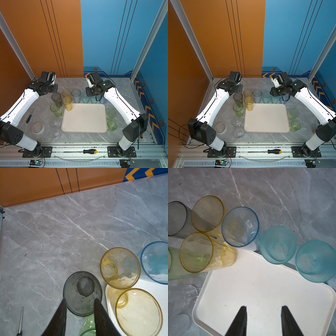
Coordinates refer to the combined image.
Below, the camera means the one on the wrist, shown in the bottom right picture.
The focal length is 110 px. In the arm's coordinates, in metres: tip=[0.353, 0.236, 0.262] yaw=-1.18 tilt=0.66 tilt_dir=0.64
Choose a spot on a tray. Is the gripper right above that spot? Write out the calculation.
Tray: pixel (265, 283)
Where the gripper would land: (280, 281)
Error right in the image ≈ -0.045 m
Error up in the image ≈ -0.006 m
Image right, in the arm's axes = (cos(yaw), sin(yaw)) = (cos(-1.18), sin(-1.18)) = (0.381, -0.925)
Image up, in the arm's axes = (-sin(yaw), cos(yaw)) = (0.925, 0.381)
Move = error right · image right + error up · image up = -0.045 · (0.381, -0.925) + (-0.006) · (0.925, 0.381) = (-0.023, 0.039) m
Goal = tip + move = (0.353, 0.236) + (-0.023, 0.039) = (0.330, 0.275) m
Distance to move = √((-0.023)² + 0.039²) = 0.045 m
Lined up (within 0.02 m)? 0.045 ≥ 0.02, so no
